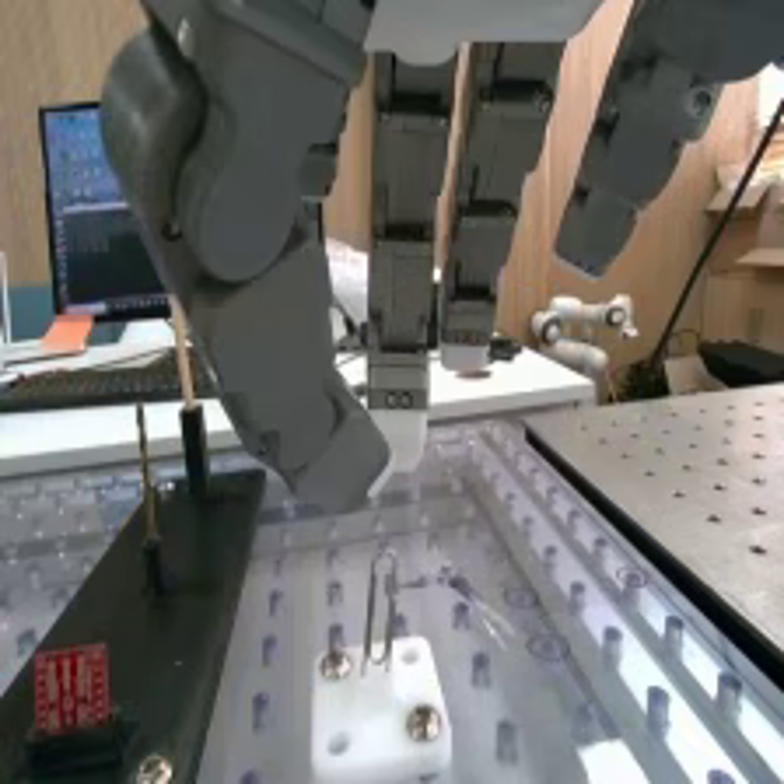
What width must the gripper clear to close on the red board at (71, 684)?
1.9 centimeters.
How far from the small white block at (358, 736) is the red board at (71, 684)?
8.3 centimeters.
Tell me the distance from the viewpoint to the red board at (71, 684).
13.7 centimeters.
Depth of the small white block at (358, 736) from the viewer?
13.5 centimeters.
